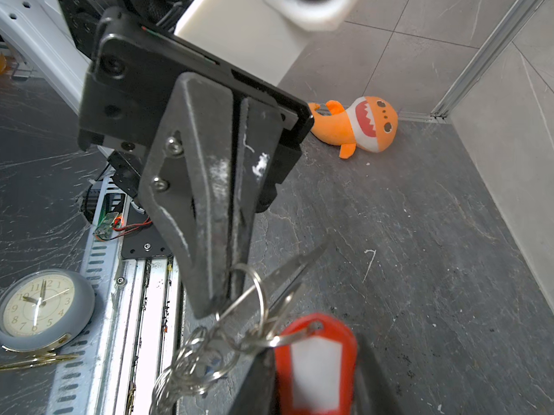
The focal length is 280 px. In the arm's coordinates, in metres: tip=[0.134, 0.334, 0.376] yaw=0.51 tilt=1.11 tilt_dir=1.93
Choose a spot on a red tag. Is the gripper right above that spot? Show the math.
Red tag: at (317, 362)
Spot straight below the gripper: (314, 346)
Gap right in the image ≈ -0.006 m
Gap up in the image ≈ -0.007 m
Image right, in the arm's axes = (cos(yaw), sin(yaw)) = (cos(0.51), sin(0.51)) = (0.873, 0.488)
Image up, in the arm's axes = (-sin(yaw), cos(yaw)) = (-0.488, 0.873)
Move = gap right × image right + gap up × image up = -0.006 × (0.873, 0.488) + (-0.007) × (-0.488, 0.873) = (-0.002, -0.009) m
New position = tip + move = (0.134, 0.334) + (-0.002, -0.009) = (0.132, 0.325) m
Length of the move = √((-0.002)² + (-0.009)²) = 0.009 m
Lined up (within 0.02 m)? 0.009 < 0.02, so yes
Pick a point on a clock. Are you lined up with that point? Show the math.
Clock: at (43, 311)
Spot straight below the gripper: (314, 346)
Gap right in the image ≈ -0.227 m
Gap up in the image ≈ 0.069 m
Image right, in the arm's axes = (cos(yaw), sin(yaw)) = (cos(0.51), sin(0.51)) = (0.873, 0.488)
Image up, in the arm's axes = (-sin(yaw), cos(yaw)) = (-0.488, 0.873)
Move = gap right × image right + gap up × image up = -0.227 × (0.873, 0.488) + 0.069 × (-0.488, 0.873) = (-0.232, -0.051) m
New position = tip + move = (0.134, 0.334) + (-0.232, -0.051) = (-0.098, 0.283) m
Length of the move = √((-0.232)² + (-0.051)²) = 0.238 m
Lined up (within 0.02 m)? 0.238 ≥ 0.02, so no
